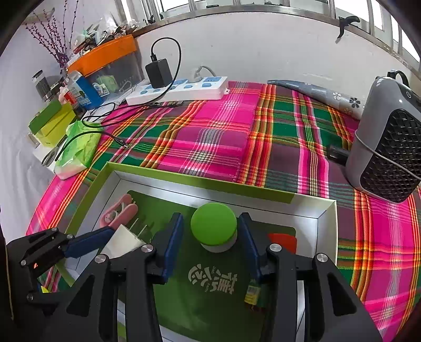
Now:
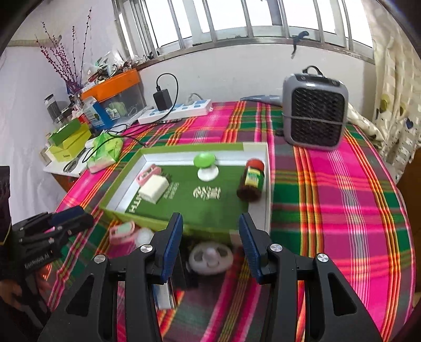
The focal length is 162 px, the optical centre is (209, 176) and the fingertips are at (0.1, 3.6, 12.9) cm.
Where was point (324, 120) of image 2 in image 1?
[412, 172]
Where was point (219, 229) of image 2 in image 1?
out of view
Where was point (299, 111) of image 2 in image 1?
[390, 147]
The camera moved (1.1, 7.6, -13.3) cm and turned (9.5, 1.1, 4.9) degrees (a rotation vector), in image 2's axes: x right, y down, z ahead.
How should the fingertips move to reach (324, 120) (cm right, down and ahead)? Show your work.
Match in image 1: (412, 172)
Lens distortion: too large to triangulate
Depth ≈ 19.8 cm
Right of the camera ≈ 18.2 cm
Down from the camera ≈ -9.0 cm
Offset = (right, down, depth) − fingertips = (18.2, -9.0, 19.8) − (0.1, 3.6, 12.9) = (18.1, -12.6, 6.9) cm
Would closing now pinch that exact spot? no
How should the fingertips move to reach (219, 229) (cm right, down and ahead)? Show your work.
Match in image 1: out of view, so can't triangulate
Depth ≈ 15.1 cm
Right of the camera ≈ 0.9 cm
Down from the camera ≈ 5.1 cm
Offset = (right, down, depth) − fingertips = (0.9, 5.1, 15.1) − (0.1, 3.6, 12.9) = (0.8, 1.5, 2.2) cm
Would closing now pinch that exact spot? no
